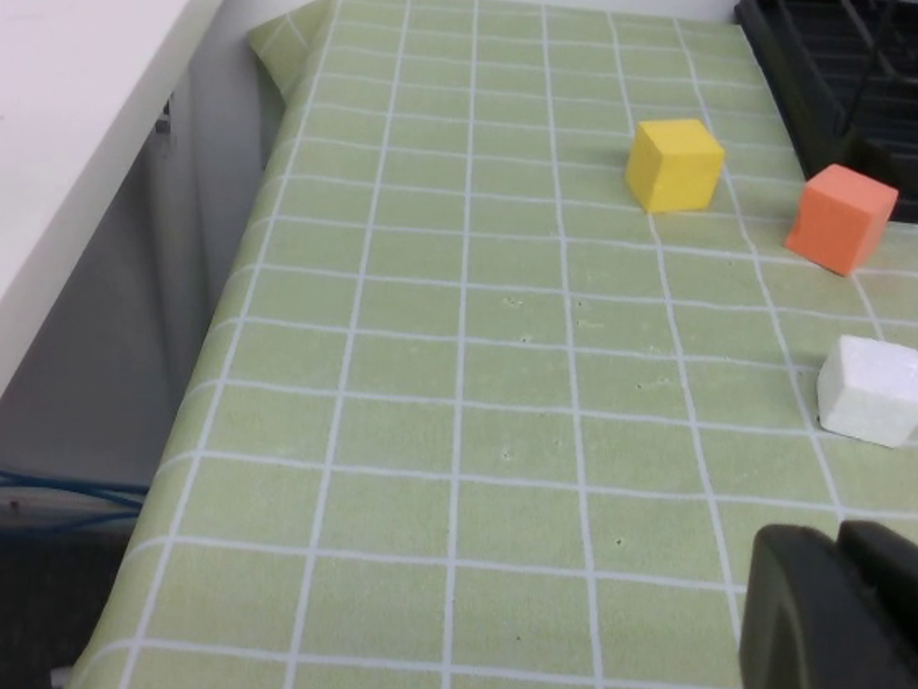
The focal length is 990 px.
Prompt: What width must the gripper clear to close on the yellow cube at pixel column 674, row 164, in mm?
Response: Roughly 51 mm

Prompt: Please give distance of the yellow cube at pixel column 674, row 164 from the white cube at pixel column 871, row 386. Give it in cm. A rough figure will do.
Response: Roughly 18 cm

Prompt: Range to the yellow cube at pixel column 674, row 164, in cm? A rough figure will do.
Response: Roughly 53 cm

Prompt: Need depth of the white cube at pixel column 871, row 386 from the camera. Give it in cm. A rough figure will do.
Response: Roughly 40 cm

